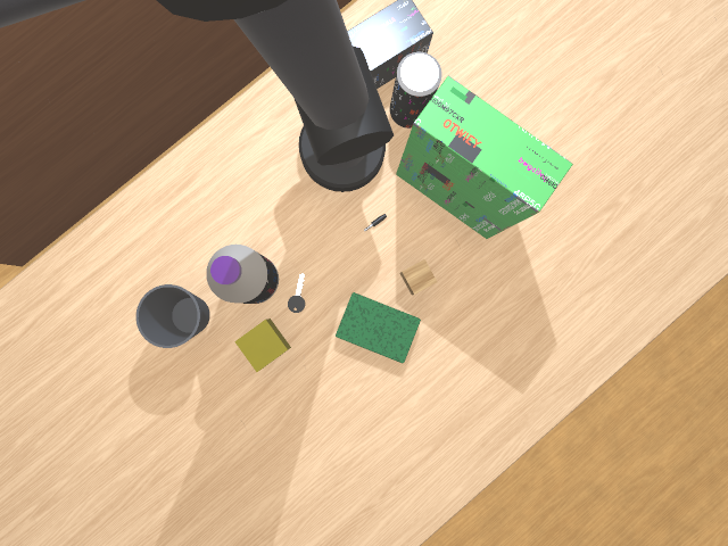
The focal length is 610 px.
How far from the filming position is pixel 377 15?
762mm

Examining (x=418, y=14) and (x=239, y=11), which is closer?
(x=239, y=11)

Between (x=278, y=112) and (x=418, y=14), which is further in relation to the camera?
(x=278, y=112)

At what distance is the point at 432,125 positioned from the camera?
60.2 centimetres

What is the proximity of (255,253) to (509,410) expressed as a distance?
0.40 m

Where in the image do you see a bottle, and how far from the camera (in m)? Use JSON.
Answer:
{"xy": [241, 275], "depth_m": 0.648}

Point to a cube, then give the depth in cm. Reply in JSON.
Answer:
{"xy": [263, 345], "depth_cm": 76.7}

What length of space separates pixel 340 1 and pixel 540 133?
1099 millimetres

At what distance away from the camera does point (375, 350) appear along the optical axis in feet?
2.60

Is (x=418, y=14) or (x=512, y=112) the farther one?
(x=512, y=112)

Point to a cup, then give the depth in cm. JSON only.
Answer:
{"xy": [171, 315], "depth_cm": 80.7}

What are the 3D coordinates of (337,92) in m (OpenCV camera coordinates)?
(-0.023, -0.152, 0.511)

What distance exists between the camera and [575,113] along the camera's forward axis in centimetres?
84.5

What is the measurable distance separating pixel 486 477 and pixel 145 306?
493 millimetres

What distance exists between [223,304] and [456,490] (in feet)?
1.31

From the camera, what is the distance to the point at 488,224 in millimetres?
758

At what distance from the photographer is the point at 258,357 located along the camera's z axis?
76.6cm

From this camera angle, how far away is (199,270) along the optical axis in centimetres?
81.9

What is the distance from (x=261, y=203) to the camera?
2.711ft

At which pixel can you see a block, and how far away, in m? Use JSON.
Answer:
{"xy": [418, 276], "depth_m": 0.791}

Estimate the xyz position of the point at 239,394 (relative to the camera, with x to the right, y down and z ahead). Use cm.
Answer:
(-16.7, 16.2, 81.0)
